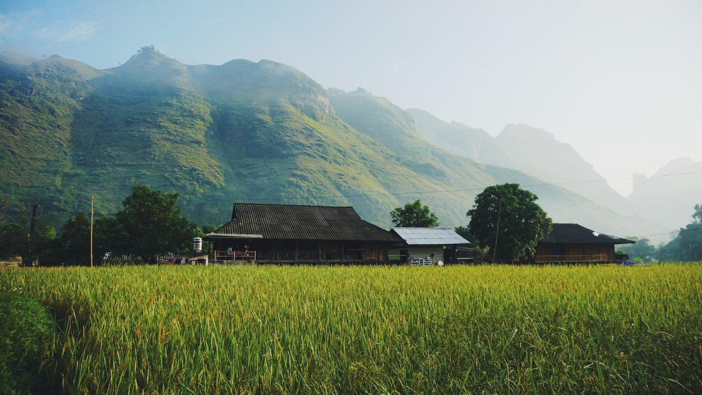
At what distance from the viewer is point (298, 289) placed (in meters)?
7.43

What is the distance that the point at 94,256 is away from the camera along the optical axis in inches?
1139

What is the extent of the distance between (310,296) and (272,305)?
102 cm

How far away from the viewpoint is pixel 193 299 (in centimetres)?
603

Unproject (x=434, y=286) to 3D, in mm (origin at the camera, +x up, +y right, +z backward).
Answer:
(-1859, 1740, -7922)

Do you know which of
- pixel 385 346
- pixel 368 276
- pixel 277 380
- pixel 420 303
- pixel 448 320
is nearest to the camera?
pixel 277 380

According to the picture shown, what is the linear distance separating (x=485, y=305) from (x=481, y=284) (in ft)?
8.99

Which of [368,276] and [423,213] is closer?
[368,276]

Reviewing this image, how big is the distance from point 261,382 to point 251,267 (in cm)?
1285

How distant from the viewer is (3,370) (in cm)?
319

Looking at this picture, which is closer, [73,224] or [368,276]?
[368,276]

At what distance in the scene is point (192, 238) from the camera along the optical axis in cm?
3203

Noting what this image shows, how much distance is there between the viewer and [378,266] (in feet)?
56.6

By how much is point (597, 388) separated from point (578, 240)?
38.7 metres

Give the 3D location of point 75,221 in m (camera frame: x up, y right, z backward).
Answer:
(-1.83, -20.68, -28.44)

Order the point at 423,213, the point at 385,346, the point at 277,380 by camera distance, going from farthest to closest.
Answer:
the point at 423,213, the point at 385,346, the point at 277,380

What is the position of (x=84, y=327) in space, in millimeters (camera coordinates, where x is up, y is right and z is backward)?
(-1419, -2907, -4129)

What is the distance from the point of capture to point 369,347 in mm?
3270

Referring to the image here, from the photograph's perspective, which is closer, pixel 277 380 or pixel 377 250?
pixel 277 380

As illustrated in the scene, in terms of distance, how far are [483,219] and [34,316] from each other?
32.1 meters

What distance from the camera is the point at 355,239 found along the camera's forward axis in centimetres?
2664

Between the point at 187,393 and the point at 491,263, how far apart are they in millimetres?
30163

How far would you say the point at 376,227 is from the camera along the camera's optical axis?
29594mm
